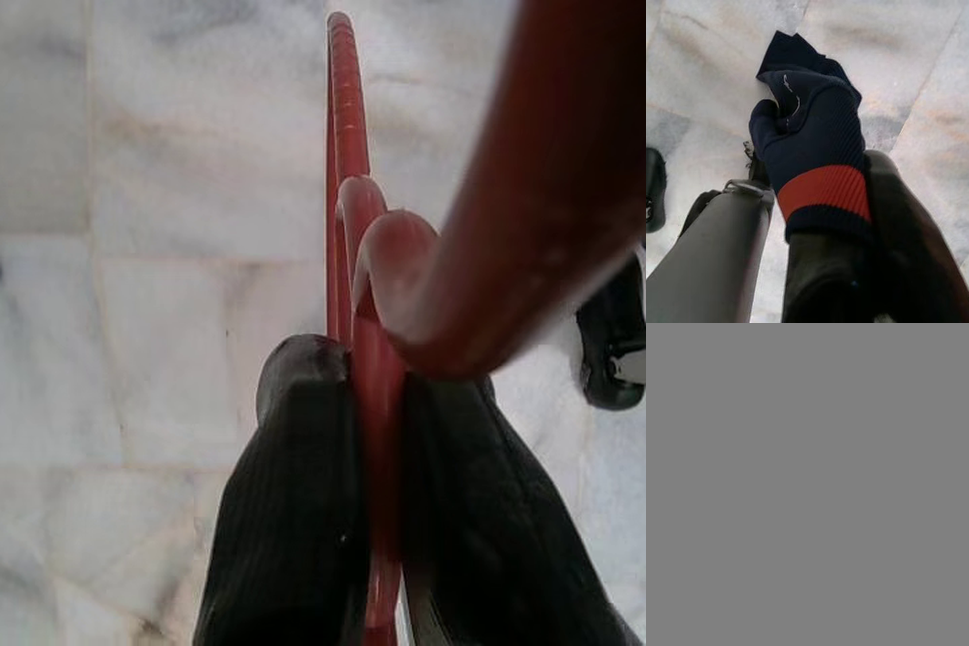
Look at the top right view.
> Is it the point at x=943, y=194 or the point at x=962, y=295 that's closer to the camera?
The point at x=962, y=295.
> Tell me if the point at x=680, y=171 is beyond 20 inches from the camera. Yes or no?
Yes.
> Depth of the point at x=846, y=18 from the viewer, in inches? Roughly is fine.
24 inches.
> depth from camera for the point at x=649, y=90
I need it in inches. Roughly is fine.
23 inches.
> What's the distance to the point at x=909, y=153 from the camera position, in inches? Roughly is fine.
26 inches.
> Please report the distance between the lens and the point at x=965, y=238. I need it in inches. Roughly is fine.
29 inches.
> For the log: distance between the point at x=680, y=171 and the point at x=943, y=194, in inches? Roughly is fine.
25 inches.
